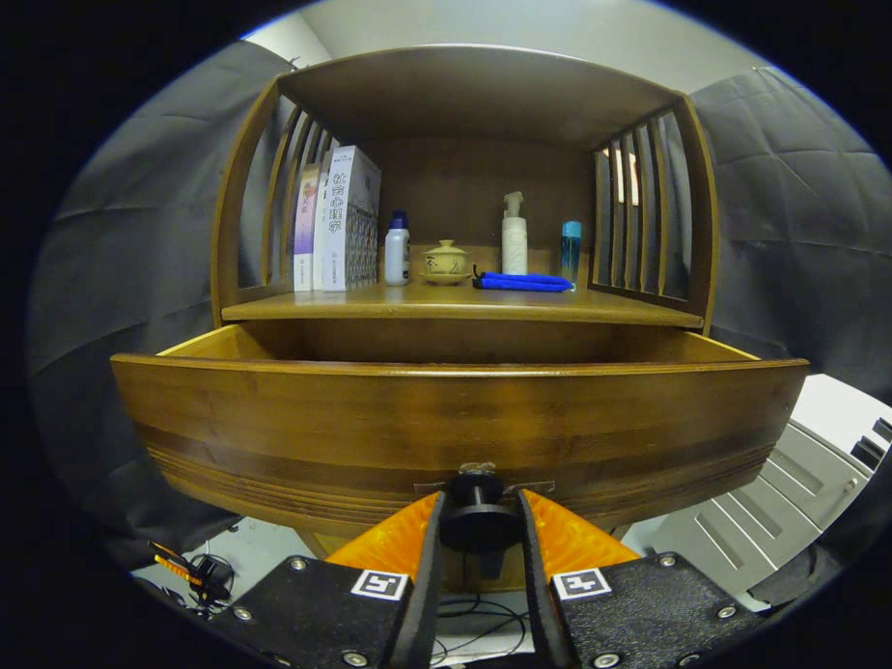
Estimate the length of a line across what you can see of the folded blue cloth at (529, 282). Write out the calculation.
Actual size ≈ 14.4 cm
Opposite edges: (474, 280), (572, 285)
Apparent size = sqrt((572 - 474)^2 + (285 - 280)^2) = 98 px
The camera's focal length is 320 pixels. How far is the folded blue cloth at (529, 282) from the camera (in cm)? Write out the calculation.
Depth = focal length * actual size / apparent size = 320 * 14.4 / 98 = 47.0 cm
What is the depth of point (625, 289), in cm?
46.1
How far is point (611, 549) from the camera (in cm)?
8.2
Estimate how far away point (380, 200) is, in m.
0.517
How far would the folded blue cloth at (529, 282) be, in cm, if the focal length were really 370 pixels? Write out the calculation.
Depth = focal length * actual size / apparent size = 370 * 14.4 / 98 = 54.4 cm
